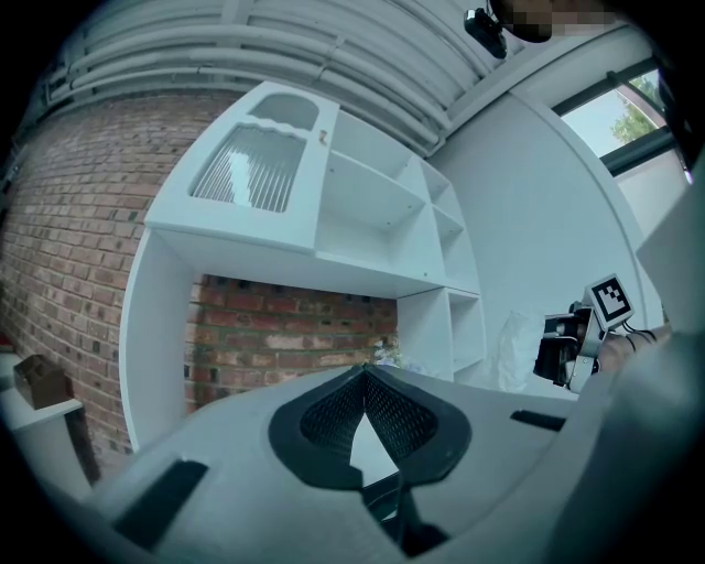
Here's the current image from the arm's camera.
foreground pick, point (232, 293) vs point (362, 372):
point (362, 372)
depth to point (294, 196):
0.27 m
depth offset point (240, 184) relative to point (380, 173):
-0.22 m
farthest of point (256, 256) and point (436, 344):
point (436, 344)
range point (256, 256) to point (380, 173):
0.42 m
